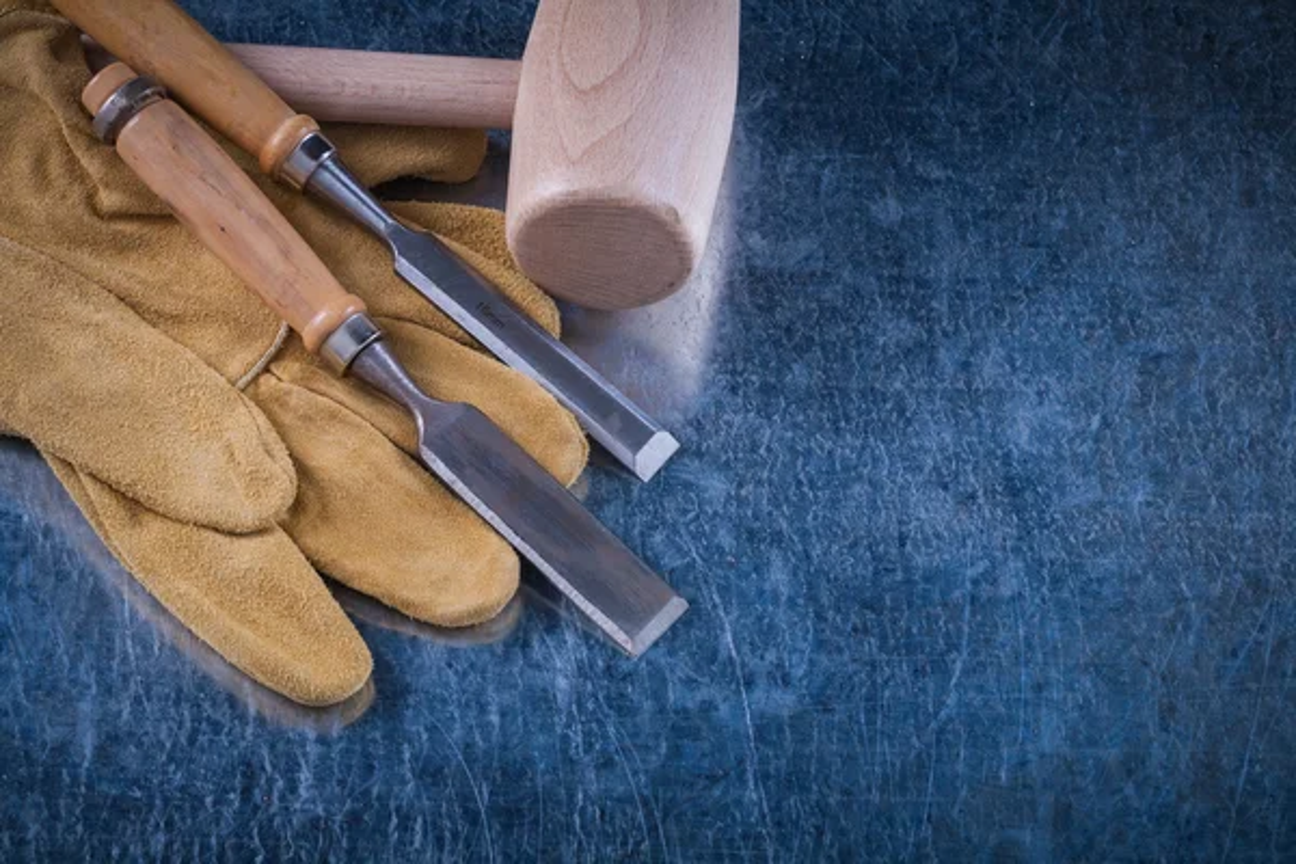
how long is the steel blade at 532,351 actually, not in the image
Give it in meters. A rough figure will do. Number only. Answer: 0.12
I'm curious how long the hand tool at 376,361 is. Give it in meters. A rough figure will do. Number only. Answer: 0.26
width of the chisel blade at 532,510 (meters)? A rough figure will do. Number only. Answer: 0.02
